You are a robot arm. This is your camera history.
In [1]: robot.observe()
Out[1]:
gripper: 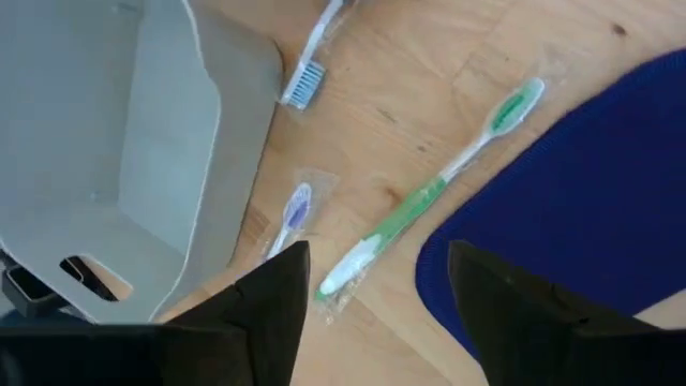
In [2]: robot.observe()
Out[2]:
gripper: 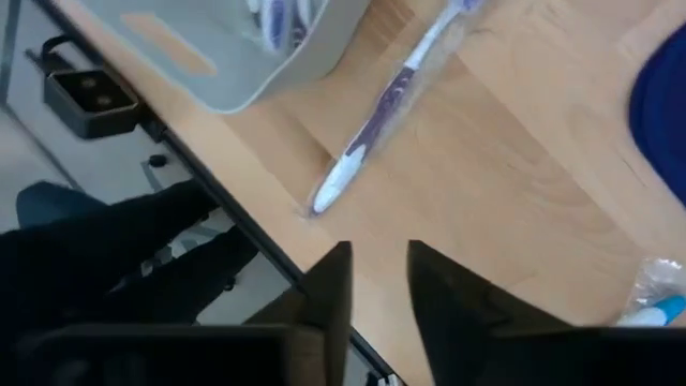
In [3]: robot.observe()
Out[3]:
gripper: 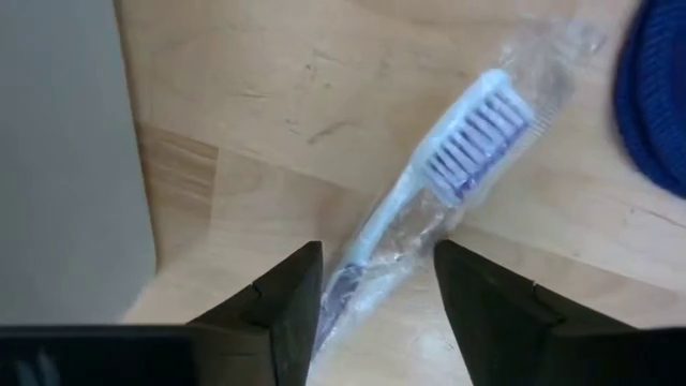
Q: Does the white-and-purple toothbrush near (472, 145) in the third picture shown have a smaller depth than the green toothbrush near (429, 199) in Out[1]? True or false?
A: true
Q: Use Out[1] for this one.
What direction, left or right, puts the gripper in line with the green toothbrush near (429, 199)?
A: right
